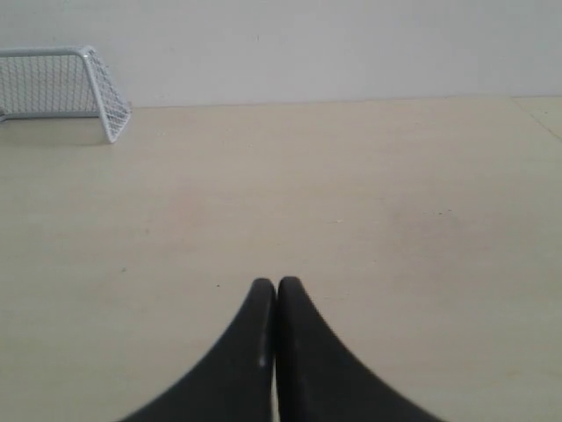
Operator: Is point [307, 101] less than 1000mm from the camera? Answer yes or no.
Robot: yes
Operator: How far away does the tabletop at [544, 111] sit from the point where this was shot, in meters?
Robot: Looks like 0.623m.
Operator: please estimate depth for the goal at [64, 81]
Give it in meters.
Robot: 0.615m from the camera.
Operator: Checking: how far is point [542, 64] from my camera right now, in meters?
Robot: The depth is 0.632m.
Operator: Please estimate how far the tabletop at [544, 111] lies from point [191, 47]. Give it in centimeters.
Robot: Around 51.1cm, point to point.
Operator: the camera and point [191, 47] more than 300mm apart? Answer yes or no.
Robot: yes
